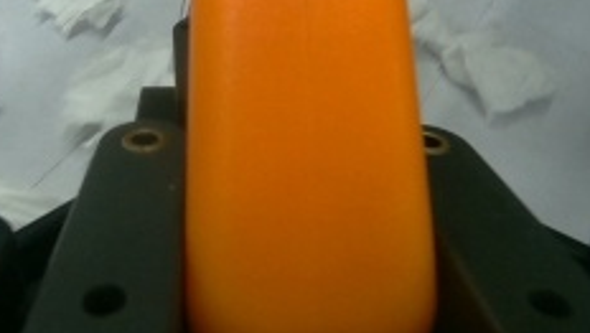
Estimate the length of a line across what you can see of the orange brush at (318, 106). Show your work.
Real span ≈ 2.9 cm
Opposite edges: (186, 106), (418, 106)
Span in pixels = 418 − 186 = 232 px
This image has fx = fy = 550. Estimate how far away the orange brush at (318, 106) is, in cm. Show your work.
Depth = focal length × real span ÷ span in pixels = 550 × 2.9 ÷ 232 = 6.9 cm
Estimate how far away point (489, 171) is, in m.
0.078
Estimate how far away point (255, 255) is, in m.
0.062
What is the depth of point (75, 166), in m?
0.200
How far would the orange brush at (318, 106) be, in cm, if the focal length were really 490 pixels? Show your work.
Depth = focal length × real span ÷ span in pixels = 490 × 2.9 ÷ 232 = 6.1 cm
